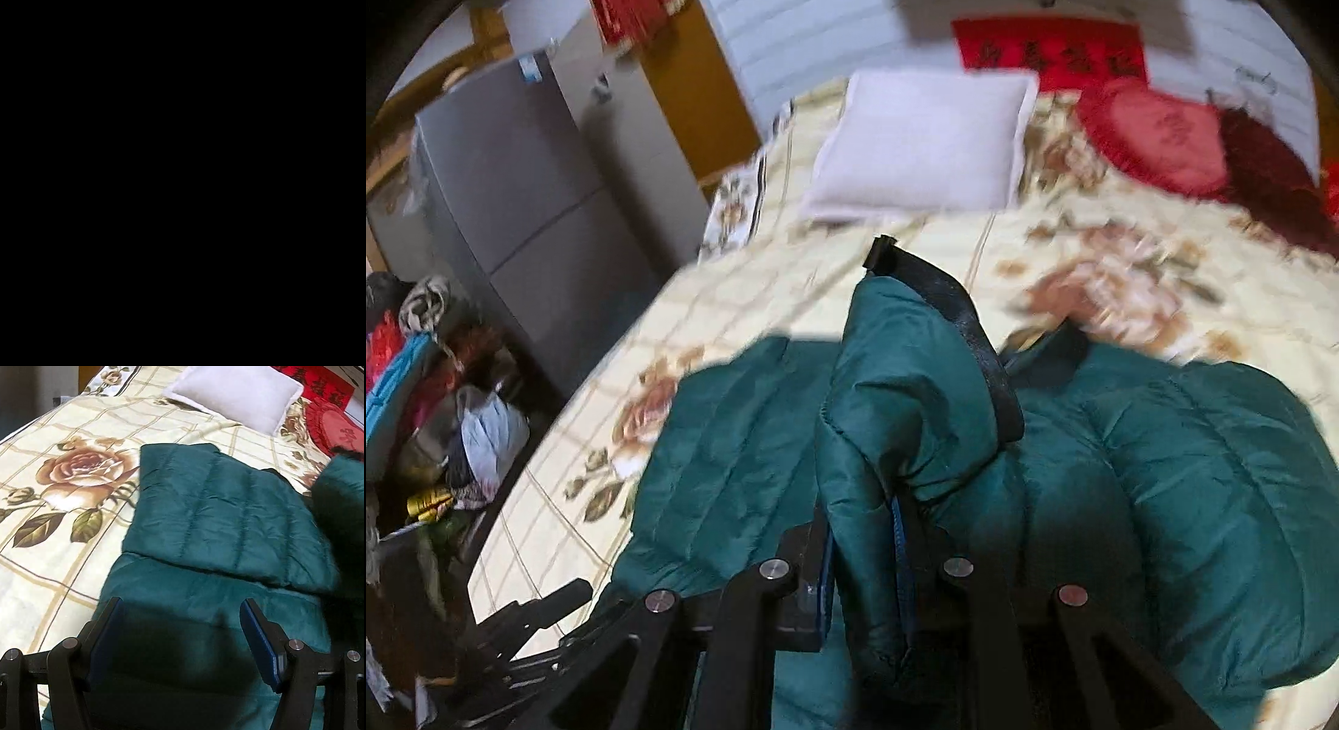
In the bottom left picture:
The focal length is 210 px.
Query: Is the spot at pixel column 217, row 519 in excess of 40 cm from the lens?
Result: No
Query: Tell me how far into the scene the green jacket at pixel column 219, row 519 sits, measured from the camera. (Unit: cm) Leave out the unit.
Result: 19.2
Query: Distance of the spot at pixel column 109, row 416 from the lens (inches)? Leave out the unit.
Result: 15.5
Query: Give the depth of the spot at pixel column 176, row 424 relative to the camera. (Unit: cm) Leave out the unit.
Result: 44.5
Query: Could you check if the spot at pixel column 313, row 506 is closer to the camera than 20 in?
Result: Yes
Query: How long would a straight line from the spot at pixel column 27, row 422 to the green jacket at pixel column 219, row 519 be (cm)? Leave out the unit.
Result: 157.5
